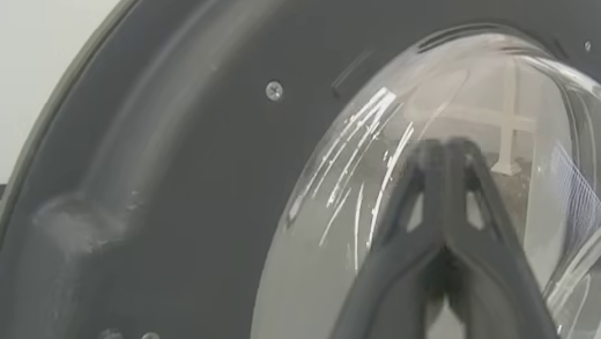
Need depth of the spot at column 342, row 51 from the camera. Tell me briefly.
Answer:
About 248 millimetres from the camera.
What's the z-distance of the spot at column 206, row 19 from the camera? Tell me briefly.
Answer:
232 millimetres from the camera.
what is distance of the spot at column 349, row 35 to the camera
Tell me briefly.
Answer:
251 millimetres.
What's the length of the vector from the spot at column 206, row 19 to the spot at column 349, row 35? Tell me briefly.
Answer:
Estimated: 61 millimetres.
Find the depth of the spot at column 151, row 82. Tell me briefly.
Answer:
Roughly 225 millimetres from the viewpoint.
